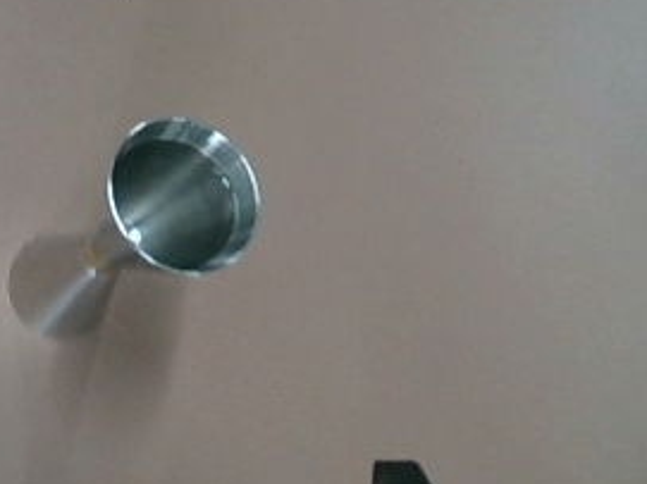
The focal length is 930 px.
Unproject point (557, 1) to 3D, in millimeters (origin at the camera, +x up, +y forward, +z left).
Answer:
(146, 575, -140)

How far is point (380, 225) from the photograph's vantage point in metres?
0.446

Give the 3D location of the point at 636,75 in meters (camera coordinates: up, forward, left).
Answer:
(0.103, 0.592, -0.187)

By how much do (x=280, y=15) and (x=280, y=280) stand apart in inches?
5.37

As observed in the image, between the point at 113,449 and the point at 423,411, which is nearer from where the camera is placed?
the point at 113,449

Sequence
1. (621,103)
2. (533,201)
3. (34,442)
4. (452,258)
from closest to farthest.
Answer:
(34,442), (452,258), (533,201), (621,103)

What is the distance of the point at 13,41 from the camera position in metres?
0.367

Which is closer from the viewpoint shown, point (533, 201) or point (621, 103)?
point (533, 201)

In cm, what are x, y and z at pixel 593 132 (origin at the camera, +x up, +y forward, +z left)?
(6.3, 55.1, -15.0)

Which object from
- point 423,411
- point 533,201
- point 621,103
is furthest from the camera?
point 621,103

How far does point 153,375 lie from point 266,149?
11.9 cm

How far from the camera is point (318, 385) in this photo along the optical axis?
40.1 centimetres

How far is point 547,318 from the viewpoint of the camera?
486 mm

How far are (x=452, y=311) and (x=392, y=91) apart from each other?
0.113 m

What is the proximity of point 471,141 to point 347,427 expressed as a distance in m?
0.173

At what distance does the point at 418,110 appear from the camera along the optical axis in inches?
19.03

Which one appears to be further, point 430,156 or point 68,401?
point 430,156

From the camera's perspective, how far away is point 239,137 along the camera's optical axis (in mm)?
417

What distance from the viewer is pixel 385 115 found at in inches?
18.49

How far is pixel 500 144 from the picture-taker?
1.665 ft

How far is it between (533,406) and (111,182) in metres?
0.269

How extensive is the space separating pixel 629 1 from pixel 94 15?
1.217ft

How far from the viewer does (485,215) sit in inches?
19.09
